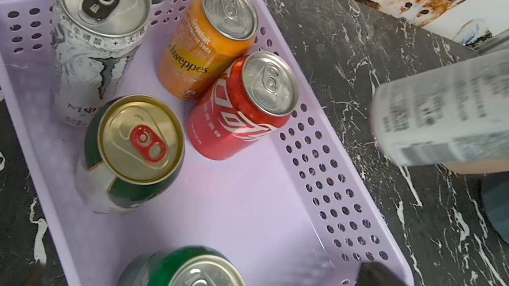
Question: If this photo were flipped vertically, top to bottom, would the red can at column 247, row 105 be on the left or right side of the green can at column 132, row 157?
Answer: Right

Question: If I put my fingers on the left side of the red can at column 247, row 105, from the camera's view, are they between the red can at column 247, row 105 and the green can at column 132, row 157?
Answer: Yes

Question: If objects were handed over in order from the top of the image to the bottom, which of the orange can at column 215, row 33 or the green can at column 132, row 157 would be handed over first?
Answer: The orange can

